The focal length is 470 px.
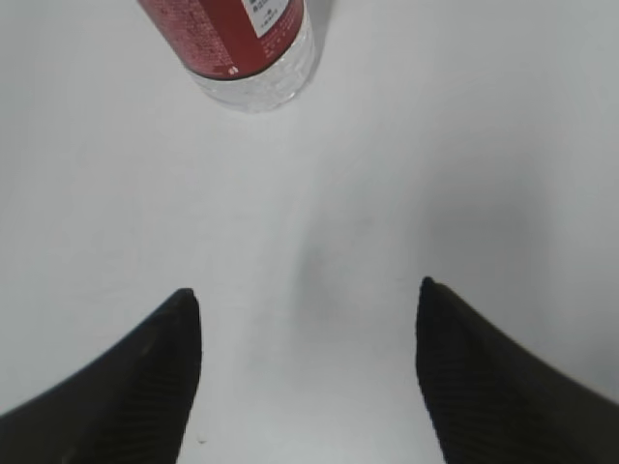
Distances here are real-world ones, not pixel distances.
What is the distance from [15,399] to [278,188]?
0.152 metres

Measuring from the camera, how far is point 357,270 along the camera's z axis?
0.202 m

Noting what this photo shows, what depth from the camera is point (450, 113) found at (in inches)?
8.47

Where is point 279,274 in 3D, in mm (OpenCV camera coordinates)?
(-14, 26, 209)

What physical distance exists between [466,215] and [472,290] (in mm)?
32

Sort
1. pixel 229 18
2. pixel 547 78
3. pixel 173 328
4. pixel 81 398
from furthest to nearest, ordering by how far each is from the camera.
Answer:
pixel 547 78
pixel 229 18
pixel 173 328
pixel 81 398

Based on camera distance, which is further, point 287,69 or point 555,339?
point 287,69

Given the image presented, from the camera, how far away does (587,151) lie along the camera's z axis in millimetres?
197

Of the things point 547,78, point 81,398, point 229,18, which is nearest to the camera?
point 81,398

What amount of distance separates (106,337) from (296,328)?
88 millimetres

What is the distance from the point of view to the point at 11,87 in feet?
0.906

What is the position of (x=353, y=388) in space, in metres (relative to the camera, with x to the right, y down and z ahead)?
(0.016, 0.069, 0.188)

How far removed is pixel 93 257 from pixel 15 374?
0.062 meters

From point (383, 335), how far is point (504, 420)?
0.381 ft

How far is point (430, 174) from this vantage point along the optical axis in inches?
8.21

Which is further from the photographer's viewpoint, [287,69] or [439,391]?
[287,69]

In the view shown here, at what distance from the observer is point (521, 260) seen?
0.190 meters

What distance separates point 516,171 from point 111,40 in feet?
0.742

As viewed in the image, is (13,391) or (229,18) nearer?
(229,18)

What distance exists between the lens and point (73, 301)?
0.225 m

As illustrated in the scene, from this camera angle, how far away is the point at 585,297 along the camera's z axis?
18.1 cm

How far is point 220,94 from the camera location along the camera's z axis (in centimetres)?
22.0

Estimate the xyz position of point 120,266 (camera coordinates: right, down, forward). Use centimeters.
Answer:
(-9.1, 2.5, 22.6)
